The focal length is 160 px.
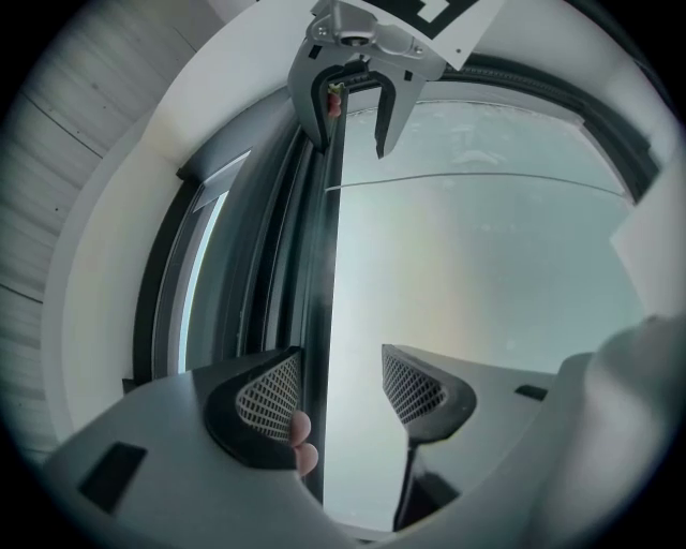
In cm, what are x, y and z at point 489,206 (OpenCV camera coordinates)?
(17.6, -7.9, 14.9)

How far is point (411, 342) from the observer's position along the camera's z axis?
13.4 centimetres

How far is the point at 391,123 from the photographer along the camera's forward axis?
0.398 feet

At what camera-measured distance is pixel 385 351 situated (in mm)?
104

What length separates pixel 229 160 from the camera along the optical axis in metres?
0.47

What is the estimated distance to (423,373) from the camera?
0.07 metres

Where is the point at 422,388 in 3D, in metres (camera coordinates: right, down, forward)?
(0.040, 0.059, 0.066)

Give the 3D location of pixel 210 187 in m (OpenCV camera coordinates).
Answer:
(-0.571, -0.365, 0.532)

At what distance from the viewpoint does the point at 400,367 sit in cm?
9.0

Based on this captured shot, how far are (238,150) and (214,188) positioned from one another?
0.616 feet

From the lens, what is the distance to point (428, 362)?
0.252ft

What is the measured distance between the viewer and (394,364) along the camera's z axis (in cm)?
9.5

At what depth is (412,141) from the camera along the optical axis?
0.715ft
